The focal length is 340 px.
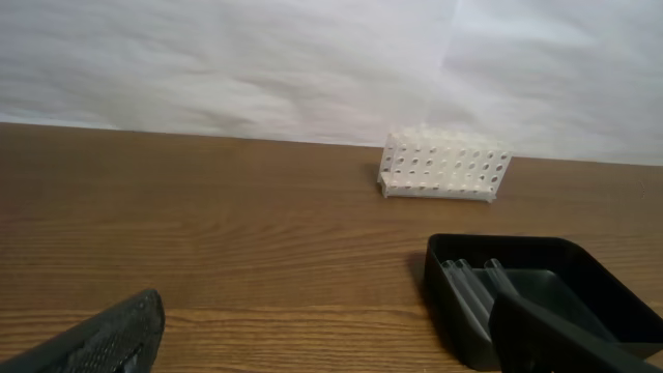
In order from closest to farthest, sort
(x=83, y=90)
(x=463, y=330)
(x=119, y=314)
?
(x=119, y=314), (x=463, y=330), (x=83, y=90)

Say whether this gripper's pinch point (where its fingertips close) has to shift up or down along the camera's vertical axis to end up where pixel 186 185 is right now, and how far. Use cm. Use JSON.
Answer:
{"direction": "up", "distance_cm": 3.8}

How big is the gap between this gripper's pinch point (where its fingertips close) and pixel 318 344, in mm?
203

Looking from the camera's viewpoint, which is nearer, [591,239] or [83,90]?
[591,239]

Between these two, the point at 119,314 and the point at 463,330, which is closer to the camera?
the point at 119,314

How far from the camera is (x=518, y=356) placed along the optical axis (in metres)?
0.083

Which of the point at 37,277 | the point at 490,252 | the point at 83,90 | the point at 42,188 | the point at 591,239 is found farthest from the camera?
the point at 83,90

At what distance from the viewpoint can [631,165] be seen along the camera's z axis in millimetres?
747

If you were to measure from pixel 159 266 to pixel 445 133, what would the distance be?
16.56 inches

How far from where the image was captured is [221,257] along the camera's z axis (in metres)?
0.350

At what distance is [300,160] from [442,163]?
22.8 cm

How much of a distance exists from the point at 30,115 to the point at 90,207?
0.316 metres

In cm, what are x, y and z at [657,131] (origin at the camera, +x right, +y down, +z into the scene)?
(71.0, -12.1, 71.3)

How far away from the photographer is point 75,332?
2.71 inches

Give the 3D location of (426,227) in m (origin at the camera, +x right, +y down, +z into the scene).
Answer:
(0.134, 0.053, 0.444)

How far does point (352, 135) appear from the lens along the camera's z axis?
645 mm

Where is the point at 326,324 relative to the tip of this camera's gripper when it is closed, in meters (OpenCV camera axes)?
(0.001, 0.085, 0.197)

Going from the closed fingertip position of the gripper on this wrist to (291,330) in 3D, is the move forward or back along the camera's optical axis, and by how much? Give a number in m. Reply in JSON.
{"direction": "forward", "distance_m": 0.189}

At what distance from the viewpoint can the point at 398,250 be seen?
395 millimetres

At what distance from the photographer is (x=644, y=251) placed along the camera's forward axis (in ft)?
1.505

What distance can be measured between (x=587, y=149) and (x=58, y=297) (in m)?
0.925

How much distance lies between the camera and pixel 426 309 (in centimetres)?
32.3

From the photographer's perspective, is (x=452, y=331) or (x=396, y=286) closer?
(x=452, y=331)

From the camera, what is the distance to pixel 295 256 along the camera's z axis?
365 millimetres

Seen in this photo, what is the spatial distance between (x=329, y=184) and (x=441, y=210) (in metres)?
0.168

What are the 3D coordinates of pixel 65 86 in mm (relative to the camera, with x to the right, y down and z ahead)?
(-429, -167, 549)

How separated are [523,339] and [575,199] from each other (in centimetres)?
62.1
